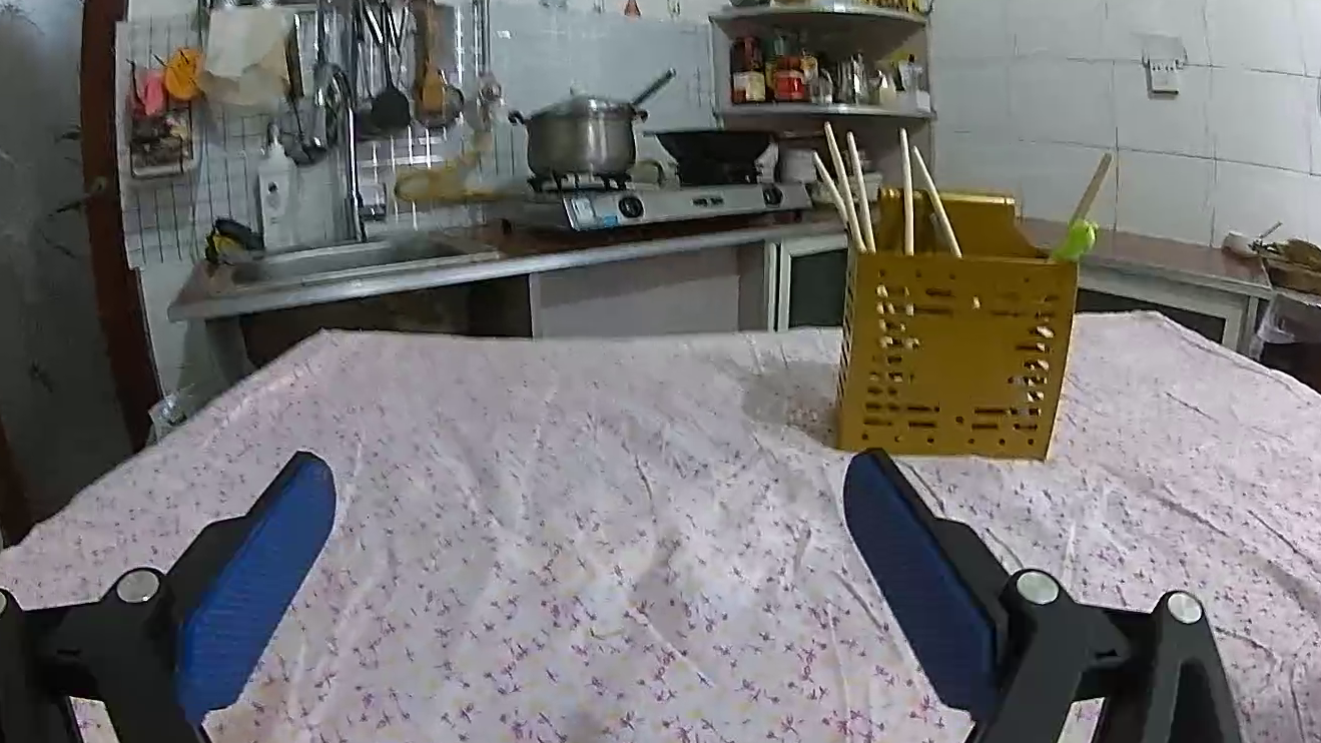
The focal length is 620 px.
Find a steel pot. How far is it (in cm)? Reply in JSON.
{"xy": [577, 136], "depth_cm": 130.7}
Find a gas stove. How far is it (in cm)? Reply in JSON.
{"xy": [577, 208], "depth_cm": 118.6}
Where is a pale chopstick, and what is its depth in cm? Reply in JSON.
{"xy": [949, 231], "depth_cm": 37.2}
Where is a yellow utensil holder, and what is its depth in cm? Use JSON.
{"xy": [955, 348], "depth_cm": 32.7}
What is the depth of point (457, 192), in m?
1.55
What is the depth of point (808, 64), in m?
1.84
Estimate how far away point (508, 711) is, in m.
0.18
